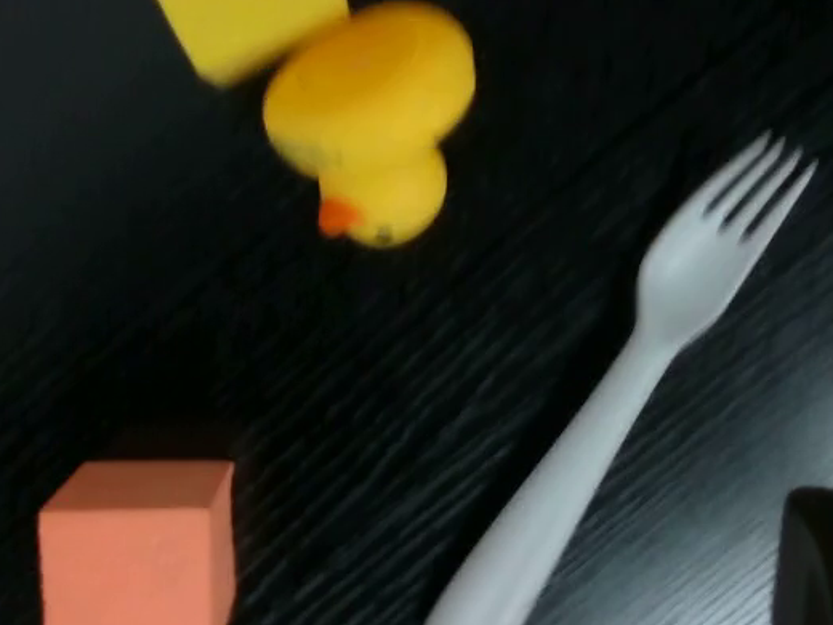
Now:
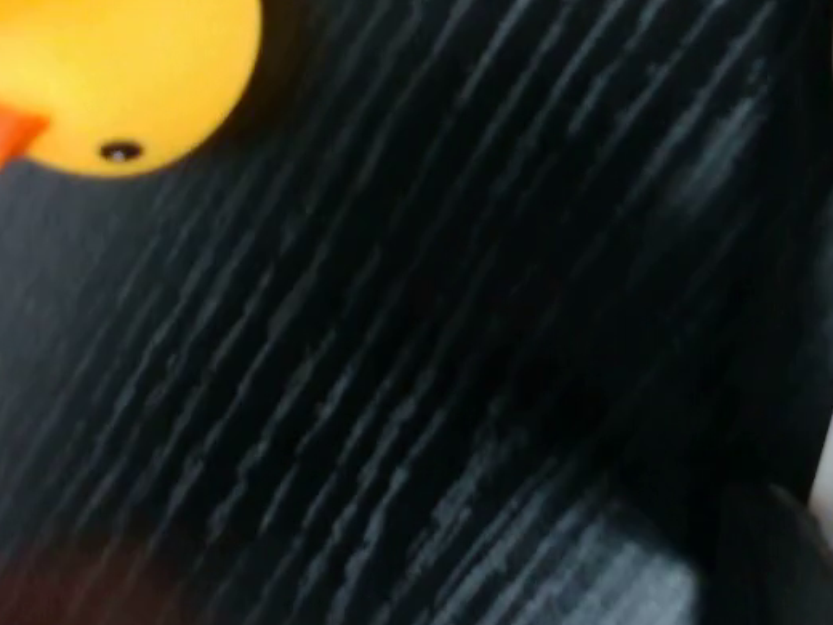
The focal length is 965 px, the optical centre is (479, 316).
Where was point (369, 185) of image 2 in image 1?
[454, 266]
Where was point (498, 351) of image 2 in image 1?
[491, 360]
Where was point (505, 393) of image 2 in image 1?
[488, 381]
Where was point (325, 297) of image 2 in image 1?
[417, 312]
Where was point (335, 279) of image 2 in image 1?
[425, 305]
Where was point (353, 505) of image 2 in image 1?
[398, 420]
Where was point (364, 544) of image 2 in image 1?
[397, 442]
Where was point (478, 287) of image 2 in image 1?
[490, 326]
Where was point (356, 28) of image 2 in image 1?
[469, 196]
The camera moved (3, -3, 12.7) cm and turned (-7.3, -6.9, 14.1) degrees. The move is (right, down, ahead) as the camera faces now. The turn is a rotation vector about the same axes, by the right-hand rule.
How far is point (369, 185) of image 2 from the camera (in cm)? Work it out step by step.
Same point in image 1: (454, 266)
Lens distortion: small
Without the rotation = (454, 266) rotated by (7.3, 6.9, -14.1) degrees = (543, 135)
Disparity in x = 543 - 369 = 174 px
Pixels from centre = 543 - 479 = 64 px
Depth = (focal length · move right - pixels from centre · move ahead) / disparity = (965 · 3 - 64 · 12.7) / 174 = (2895 - 812.8) / 174 = 2082.2 / 174 = 12.0 cm
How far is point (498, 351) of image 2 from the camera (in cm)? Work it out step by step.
Same point in image 1: (491, 360)
Lens distortion: small
Without the rotation = (491, 360) rotated by (7.3, 6.9, -14.1) degrees = (602, 219)
Disparity in y = 219 - 351 = -132 px
Pixels from centre = 219 - 316 = -97 px
Depth = (focal length · move down - pixels from centre · move ahead) / disparity = (965 · (-3) - (-97) · 12.7) / (-132) = (-2895 - (-1231.9)) / (-132) = -1663.1 / (-132) = 12.6 cm
